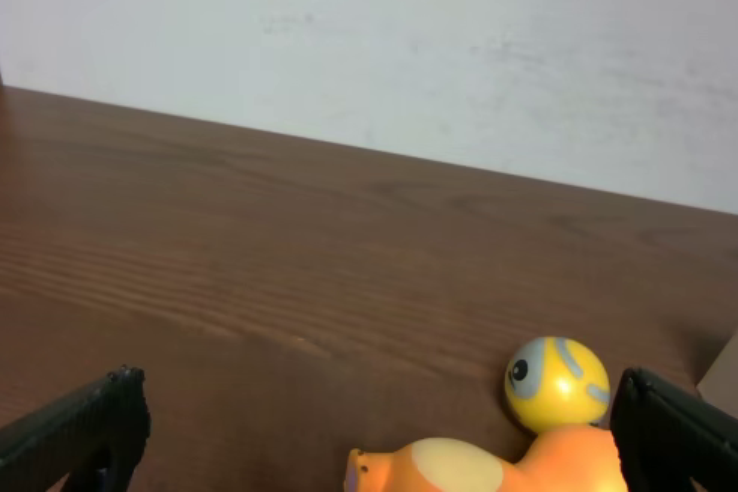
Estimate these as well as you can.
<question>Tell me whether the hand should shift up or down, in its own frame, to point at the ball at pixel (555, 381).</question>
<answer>down</answer>
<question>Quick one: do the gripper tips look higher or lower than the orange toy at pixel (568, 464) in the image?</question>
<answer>higher</answer>
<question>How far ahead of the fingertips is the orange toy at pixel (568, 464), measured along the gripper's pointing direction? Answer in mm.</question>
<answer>74</answer>
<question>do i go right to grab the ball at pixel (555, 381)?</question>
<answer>yes</answer>
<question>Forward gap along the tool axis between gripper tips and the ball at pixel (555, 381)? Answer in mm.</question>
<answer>129</answer>
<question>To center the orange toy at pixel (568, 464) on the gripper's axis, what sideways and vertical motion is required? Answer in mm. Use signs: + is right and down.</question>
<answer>87, 116</answer>
